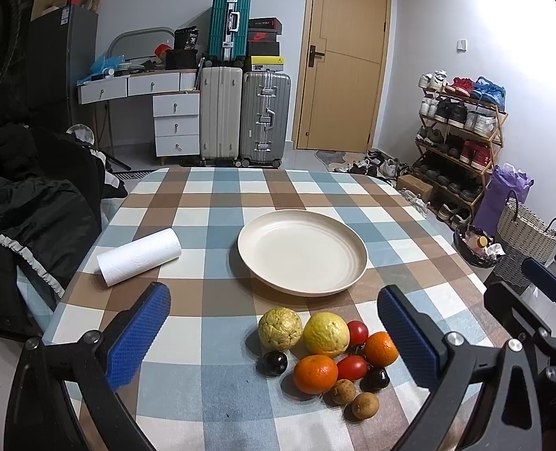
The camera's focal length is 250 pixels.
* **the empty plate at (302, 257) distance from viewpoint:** 44.8 cm
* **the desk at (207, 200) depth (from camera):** 59.4 cm
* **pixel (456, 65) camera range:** 154.3 cm
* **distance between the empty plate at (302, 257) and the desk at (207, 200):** 28.8 cm
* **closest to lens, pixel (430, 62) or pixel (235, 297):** pixel (235, 297)
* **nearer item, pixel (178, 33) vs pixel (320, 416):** pixel (320, 416)
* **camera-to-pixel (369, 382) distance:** 24.6 cm
